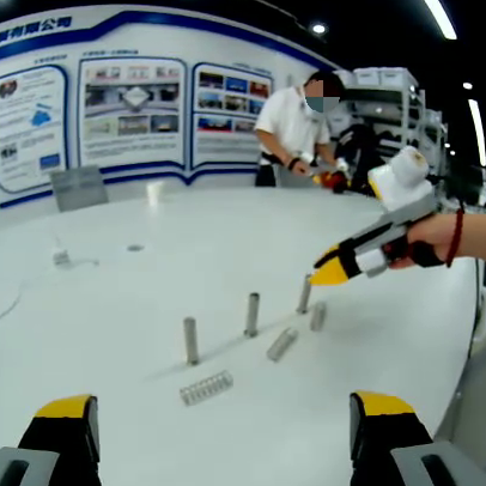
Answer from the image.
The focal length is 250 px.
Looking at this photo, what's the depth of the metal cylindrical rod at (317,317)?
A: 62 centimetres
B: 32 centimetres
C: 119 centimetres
B
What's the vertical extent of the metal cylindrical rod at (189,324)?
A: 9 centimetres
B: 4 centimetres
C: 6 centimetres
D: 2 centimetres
C
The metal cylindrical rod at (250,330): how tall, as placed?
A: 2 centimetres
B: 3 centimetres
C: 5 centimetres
C
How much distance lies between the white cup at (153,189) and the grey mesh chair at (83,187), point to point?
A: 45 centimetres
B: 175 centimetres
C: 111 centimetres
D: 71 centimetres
C
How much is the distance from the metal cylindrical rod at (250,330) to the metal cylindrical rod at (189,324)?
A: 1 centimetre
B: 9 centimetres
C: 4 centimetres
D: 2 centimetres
B
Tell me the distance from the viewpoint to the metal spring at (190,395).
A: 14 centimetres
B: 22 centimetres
B
